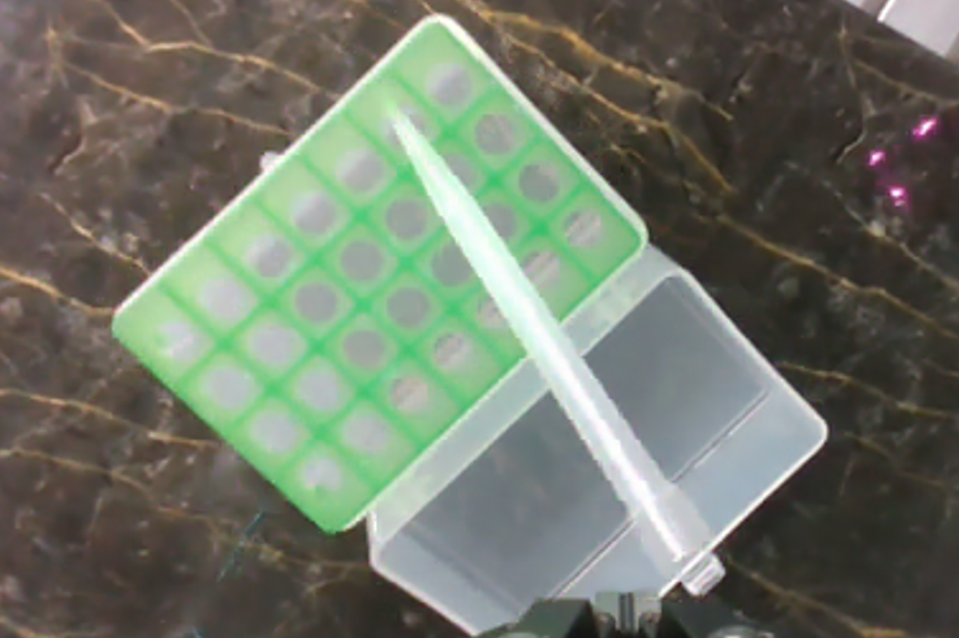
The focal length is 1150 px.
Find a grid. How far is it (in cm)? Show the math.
Location: (316, 324)
Edge pixels: (218, 430), (546, 121)
Size in the image = √((546 − 218)² + (430 − 121)²) = 451 px
Real size ≈ 12.4 cm
Depth = focal length × real size / size in the image = 1150 × 12.4 / 451 = 31.6 cm
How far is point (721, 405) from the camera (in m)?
0.46
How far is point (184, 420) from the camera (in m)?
0.44
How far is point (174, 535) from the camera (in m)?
0.45
